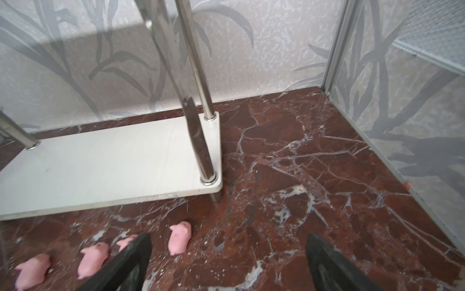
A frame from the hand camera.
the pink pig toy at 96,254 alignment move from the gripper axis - 20.7cm left, then 17.5cm down.
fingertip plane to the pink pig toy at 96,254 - 10.3cm.
